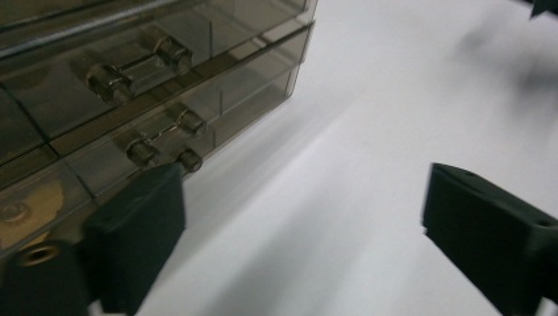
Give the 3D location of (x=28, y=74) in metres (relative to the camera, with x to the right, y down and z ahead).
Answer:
(-0.070, -0.023, 0.079)

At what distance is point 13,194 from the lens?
0.308 feet

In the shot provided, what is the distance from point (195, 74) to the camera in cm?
13.0

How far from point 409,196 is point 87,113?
19.1cm

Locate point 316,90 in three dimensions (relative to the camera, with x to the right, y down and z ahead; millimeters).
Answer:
(32, -58, 245)

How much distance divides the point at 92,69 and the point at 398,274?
17.7cm

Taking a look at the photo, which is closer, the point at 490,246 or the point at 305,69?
the point at 490,246

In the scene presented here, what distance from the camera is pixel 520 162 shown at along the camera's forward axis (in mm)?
239

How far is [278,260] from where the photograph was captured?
0.519 feet

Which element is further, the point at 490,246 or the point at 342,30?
the point at 342,30

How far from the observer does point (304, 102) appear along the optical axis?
0.769 ft

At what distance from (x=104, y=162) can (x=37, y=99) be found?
38 millimetres

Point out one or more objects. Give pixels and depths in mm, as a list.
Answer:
- drawer handle [161, 134]: 130 mm

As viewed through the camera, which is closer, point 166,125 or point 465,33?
point 166,125

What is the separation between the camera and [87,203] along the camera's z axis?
12.0 centimetres

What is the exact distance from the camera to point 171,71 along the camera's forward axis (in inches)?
4.15

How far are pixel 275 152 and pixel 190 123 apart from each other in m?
0.079

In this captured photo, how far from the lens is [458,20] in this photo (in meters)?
0.373
